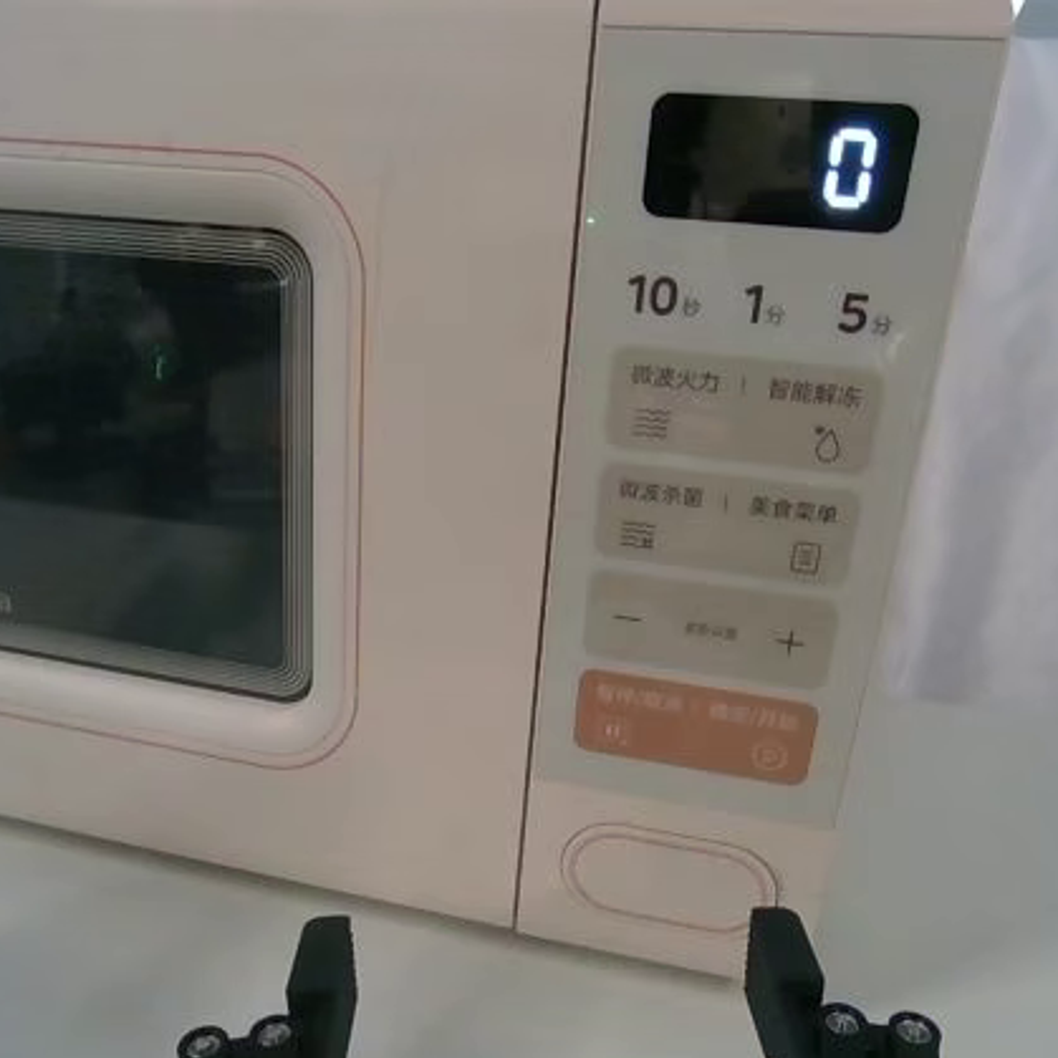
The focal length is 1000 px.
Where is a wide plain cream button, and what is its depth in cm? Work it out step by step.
Pixel: (667, 877)
Edges: (562, 858), (775, 901)
Apparent size = √((775 − 562)² + (901 − 858)²) = 217 px
Real size ≈ 5.6 cm
Depth = focal length × real size ÷ apparent size = 1000 × 5.6 ÷ 217 = 25.8 cm
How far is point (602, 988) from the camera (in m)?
0.283
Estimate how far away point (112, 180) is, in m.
0.235
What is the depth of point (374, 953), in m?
0.289
